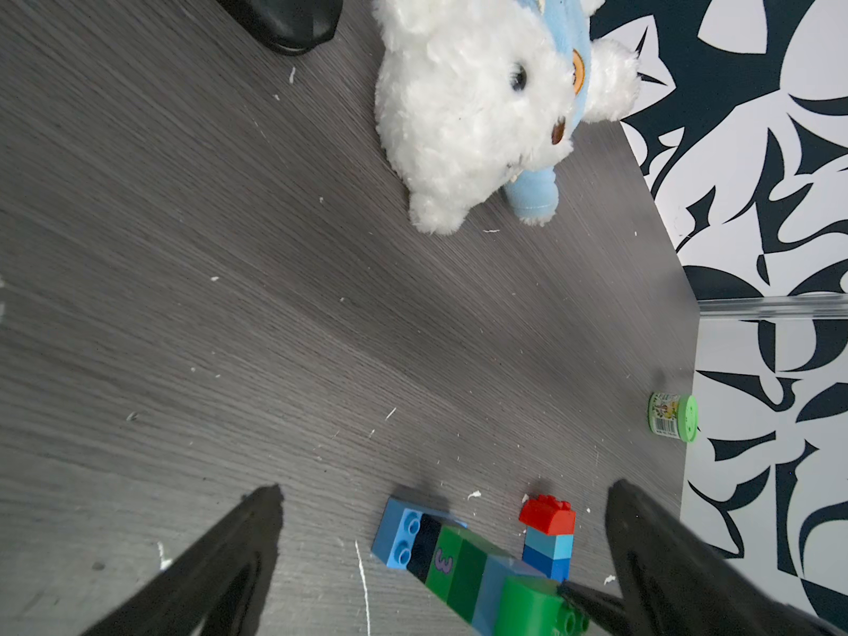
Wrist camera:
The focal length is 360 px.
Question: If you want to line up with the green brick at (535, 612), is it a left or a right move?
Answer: right

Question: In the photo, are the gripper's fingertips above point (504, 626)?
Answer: yes

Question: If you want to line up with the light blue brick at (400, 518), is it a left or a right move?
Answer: left

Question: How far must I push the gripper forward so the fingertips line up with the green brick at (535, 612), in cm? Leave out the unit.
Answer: 2.3

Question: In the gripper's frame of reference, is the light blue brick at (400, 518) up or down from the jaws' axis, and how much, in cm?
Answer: down: 12.6

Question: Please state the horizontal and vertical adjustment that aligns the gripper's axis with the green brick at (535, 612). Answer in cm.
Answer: right: 4.3 / down: 10.2

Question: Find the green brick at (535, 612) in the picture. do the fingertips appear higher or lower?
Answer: higher

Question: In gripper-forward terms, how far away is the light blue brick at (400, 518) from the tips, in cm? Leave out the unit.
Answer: 8.2

